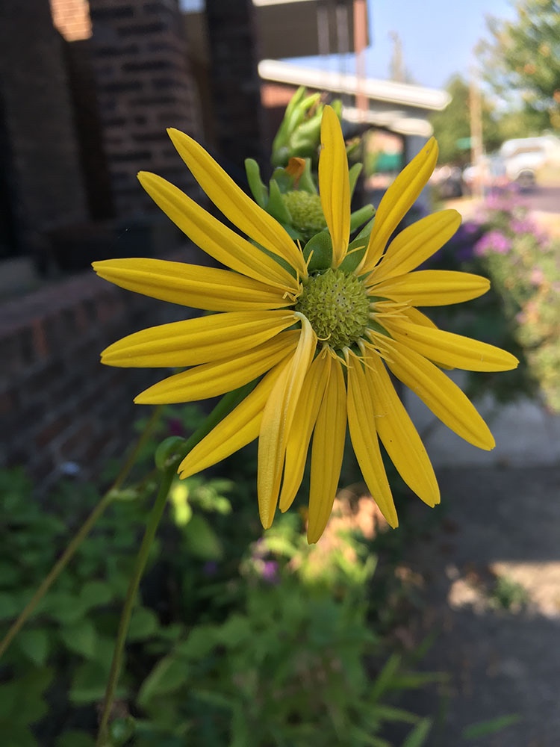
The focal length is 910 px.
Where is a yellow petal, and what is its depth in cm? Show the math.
Position in the image: (281, 423)
Opposite edges: (263, 526), (306, 320)
Apparent span = √((306 - 263)² + (526 - 320)²) = 210 px
Actual span ≈ 4.0 cm
Depth = focal length · actual span / apparent span = 910 · 4.0 / 210 = 17.3 cm
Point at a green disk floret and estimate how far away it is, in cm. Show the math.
Position in the image: (335, 307)
Opposite edges: (319, 274), (353, 342)
Apparent span = √((353 - 319)² + (342 - 274)²) = 76 px
Actual span ≈ 1.6 cm
Depth = focal length · actual span / apparent span = 910 · 1.6 / 76 = 19.2 cm
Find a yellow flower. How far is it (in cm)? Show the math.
Position in the image: (309, 334)
Opposite edges: (139, 175), (491, 447)
Apparent span = √((491 - 139)² + (447 - 175)²) = 445 px
Actual span ≈ 9.1 cm
Depth = focal length · actual span / apparent span = 910 · 9.1 / 445 = 18.6 cm
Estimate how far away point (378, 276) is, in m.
0.195
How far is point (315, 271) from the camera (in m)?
0.195
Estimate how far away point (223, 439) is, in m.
0.177
